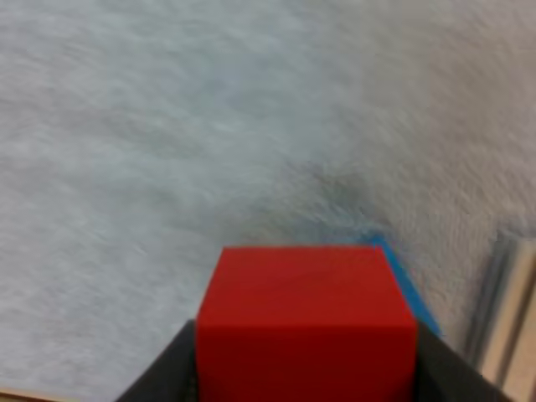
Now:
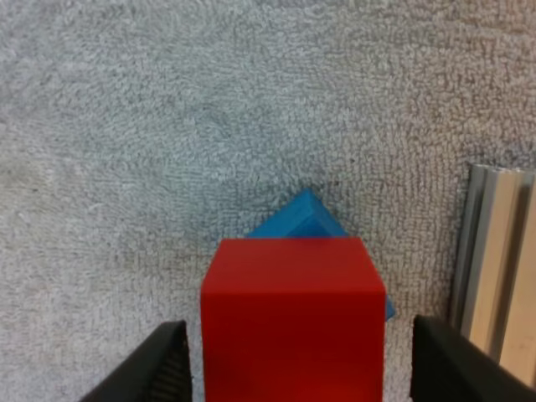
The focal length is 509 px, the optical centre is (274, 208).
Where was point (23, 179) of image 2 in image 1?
[162, 200]
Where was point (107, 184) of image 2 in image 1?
[223, 211]
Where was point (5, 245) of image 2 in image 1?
[137, 247]
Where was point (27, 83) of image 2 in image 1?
[180, 131]
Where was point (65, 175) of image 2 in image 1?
[194, 201]
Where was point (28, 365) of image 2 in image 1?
[133, 343]
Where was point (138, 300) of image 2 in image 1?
hidden
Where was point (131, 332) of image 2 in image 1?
hidden
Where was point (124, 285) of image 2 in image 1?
hidden
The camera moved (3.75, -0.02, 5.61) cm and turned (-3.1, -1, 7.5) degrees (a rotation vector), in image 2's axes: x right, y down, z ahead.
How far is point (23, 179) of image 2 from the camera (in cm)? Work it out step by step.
Same point in image 1: (162, 200)
Lens distortion: small
Corrected for the turn = (162, 200) rotated by (3.1, 1, -7.5) degrees = (169, 187)
Disparity in x = 169 - 23 = 146 px
Pixels from centre = 169 - 274 = -105 px
Depth = (focal length * move right - pixels from centre * move ahead) / disparity = (509 * 3.75 - (-105) * 5.61) / 146 = (1908.75 - (-589.05)) / 146 = 2497.8 / 146 = 17.1 cm
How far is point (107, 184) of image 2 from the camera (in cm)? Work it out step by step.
Same point in image 1: (223, 211)
Lens distortion: small
Corrected for the turn = (223, 211) rotated by (3.1, 1, -7.5) degrees = (231, 190)
Disparity in x = 231 - 107 = 124 px
Pixels from centre = 231 - 274 = -43 px
Depth = (focal length * move right - pixels from centre * move ahead) / disparity = (509 * 3.75 - (-43) * 5.61) / 124 = (1908.75 - (-241.23)) / 124 = 2149.98 / 124 = 17.3 cm
